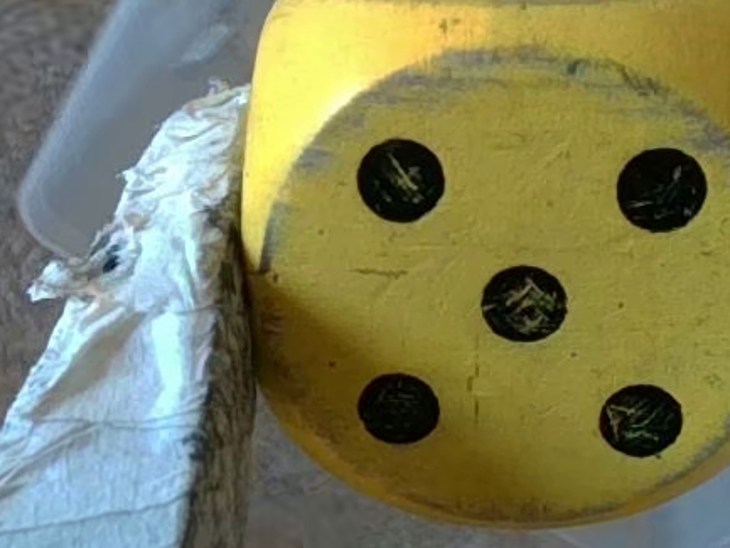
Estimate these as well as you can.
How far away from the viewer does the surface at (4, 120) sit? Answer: 0.33 m
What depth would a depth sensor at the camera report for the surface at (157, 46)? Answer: 0.30 m
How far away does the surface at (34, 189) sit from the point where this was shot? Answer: 0.35 m
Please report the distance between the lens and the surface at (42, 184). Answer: 0.34 m
